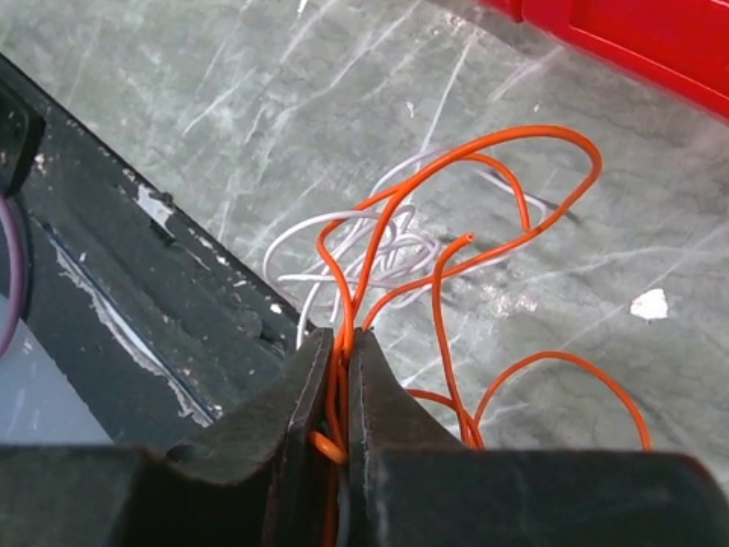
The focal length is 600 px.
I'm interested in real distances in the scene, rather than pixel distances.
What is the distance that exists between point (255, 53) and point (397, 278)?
4.76 inches

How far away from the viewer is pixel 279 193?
0.245 meters

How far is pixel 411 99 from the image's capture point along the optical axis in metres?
0.211

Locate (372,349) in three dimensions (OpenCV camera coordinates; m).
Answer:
(0.002, 0.016, 0.126)

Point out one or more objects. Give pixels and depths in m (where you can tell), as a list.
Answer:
- loose whitish cable (400, 253)
- marble-look table (172, 44): 0.287 m
- orange cable (511, 181)

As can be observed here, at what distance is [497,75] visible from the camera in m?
0.193

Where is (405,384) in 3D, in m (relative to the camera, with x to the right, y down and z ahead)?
(0.014, 0.039, 0.208)

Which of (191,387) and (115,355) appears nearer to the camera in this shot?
(191,387)

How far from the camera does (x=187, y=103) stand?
0.919 ft

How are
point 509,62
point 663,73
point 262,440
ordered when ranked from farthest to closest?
point 509,62
point 663,73
point 262,440

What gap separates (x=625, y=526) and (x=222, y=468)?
0.152ft

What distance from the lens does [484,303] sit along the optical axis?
19.4 centimetres

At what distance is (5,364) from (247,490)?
36.8cm

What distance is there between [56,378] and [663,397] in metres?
0.304

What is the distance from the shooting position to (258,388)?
0.241m

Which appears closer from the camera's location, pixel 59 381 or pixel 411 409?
pixel 411 409

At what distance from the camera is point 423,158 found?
0.207m

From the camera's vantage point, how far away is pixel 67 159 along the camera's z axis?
335 mm
